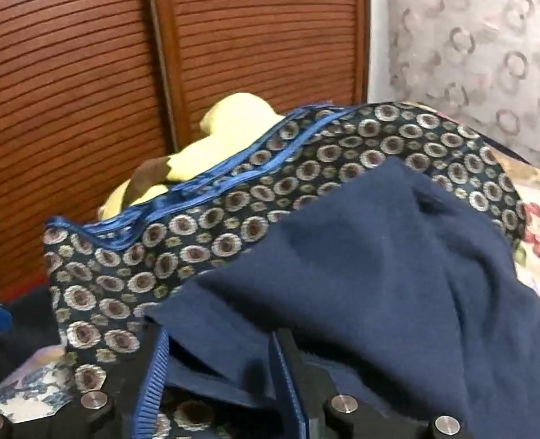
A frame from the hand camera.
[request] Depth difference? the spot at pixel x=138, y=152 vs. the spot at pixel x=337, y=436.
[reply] 64.9 cm
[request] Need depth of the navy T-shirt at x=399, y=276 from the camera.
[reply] 15.0 cm
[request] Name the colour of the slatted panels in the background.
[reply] The slatted panels are reddish brown.
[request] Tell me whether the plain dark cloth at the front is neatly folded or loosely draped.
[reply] It is loosely draped.
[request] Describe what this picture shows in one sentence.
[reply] A navy cloth is draped over a dark circle-patterned fabric item with blue trim, with a yellow plush-looking object and brown slatted panels behind it and gripper parts at the bottom.
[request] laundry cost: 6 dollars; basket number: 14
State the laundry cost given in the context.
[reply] The laundry cost is 6 dollars.
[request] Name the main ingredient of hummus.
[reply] Chickpeas
